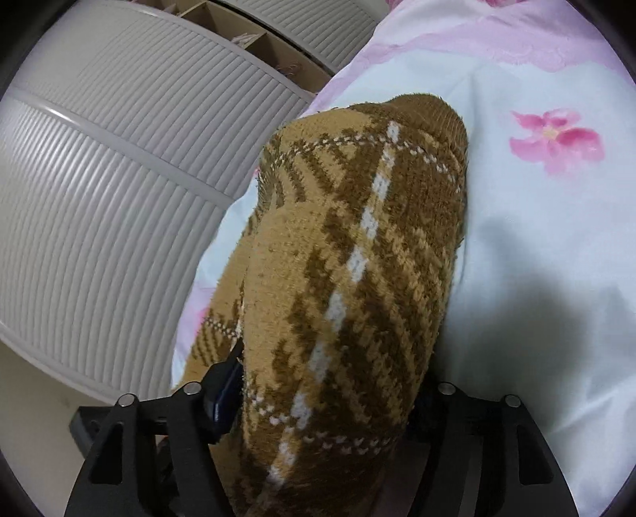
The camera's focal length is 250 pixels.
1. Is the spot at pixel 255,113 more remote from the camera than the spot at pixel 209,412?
yes
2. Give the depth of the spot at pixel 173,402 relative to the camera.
68 millimetres
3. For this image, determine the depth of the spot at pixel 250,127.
849 millimetres
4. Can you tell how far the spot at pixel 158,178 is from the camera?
686 millimetres
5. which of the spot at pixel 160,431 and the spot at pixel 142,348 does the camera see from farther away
the spot at pixel 142,348
